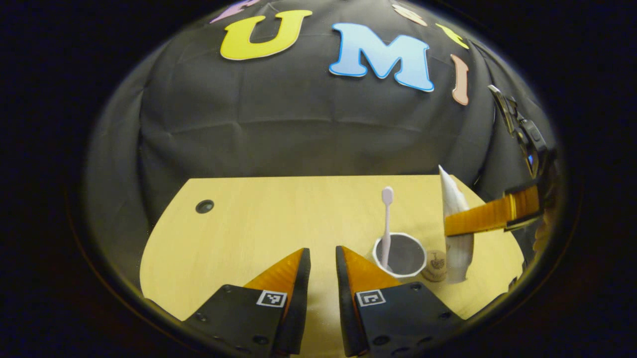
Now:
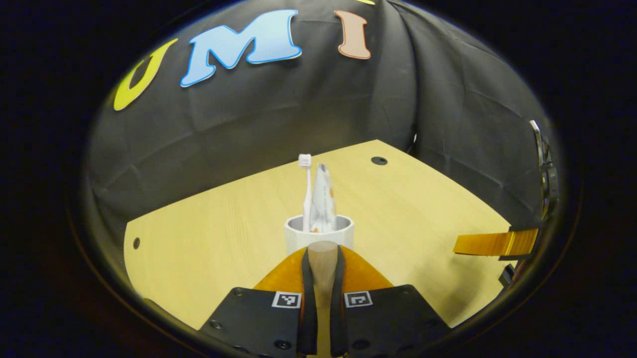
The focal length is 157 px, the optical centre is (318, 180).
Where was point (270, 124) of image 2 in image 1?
[396, 138]
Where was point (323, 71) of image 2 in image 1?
[440, 108]
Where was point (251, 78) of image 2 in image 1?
[393, 94]
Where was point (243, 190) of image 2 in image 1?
[354, 188]
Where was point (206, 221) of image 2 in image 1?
[315, 206]
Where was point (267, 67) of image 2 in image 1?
[407, 90]
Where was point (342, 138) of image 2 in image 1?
[435, 167]
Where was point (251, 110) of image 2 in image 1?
[387, 121]
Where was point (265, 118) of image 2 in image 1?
[395, 132]
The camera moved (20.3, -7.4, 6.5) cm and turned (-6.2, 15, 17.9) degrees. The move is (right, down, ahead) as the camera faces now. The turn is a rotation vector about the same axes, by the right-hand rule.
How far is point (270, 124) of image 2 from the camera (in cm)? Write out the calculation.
Same point in image 1: (396, 138)
Lens distortion: too large to triangulate
Depth: about 41.0 cm
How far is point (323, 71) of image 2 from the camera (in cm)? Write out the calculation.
Same point in image 1: (440, 108)
Lens distortion: too large to triangulate
Depth: about 36.3 cm
